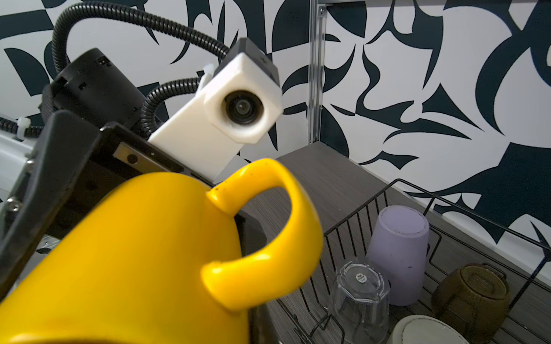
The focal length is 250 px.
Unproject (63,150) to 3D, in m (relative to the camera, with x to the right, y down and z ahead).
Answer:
(-0.091, -0.009, 0.094)

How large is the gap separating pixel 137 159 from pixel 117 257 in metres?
0.099

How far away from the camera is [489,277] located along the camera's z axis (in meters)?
0.361

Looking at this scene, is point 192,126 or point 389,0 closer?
point 192,126

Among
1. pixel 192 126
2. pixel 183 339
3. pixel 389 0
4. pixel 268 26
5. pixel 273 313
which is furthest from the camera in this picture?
pixel 268 26

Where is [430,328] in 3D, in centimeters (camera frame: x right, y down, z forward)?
(17.3, 16.7, 30.9)

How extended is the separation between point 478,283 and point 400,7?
500mm

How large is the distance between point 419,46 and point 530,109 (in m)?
0.208

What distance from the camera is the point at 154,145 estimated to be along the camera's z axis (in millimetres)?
145

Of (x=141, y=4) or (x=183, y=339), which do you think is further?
(x=141, y=4)

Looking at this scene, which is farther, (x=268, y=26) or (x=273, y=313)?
(x=268, y=26)

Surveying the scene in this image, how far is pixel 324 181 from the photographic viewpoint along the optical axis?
70.6 centimetres

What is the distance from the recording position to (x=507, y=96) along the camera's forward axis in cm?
47.0

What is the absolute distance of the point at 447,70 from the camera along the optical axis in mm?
527

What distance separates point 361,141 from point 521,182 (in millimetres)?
342

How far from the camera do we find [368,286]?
0.348 m

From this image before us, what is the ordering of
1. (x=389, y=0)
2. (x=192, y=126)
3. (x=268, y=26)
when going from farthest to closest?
1. (x=268, y=26)
2. (x=389, y=0)
3. (x=192, y=126)

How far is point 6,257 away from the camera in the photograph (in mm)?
63

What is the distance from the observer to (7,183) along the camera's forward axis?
0.654ft

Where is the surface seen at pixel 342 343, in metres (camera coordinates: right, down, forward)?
(0.095, 0.234, 0.378)

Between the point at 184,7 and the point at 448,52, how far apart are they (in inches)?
21.85

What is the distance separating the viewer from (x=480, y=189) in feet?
1.794

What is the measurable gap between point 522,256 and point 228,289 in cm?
65.7
